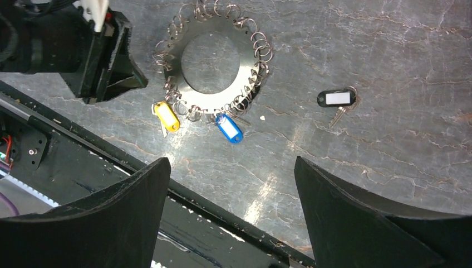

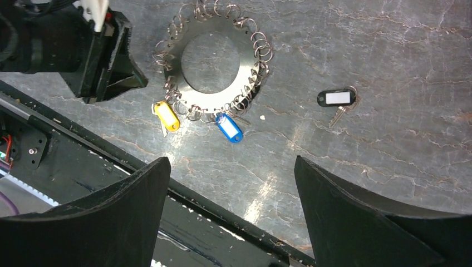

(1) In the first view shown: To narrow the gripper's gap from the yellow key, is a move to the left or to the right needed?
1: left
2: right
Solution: 1: left
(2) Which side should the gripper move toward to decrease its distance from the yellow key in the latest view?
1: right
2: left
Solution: 2: left
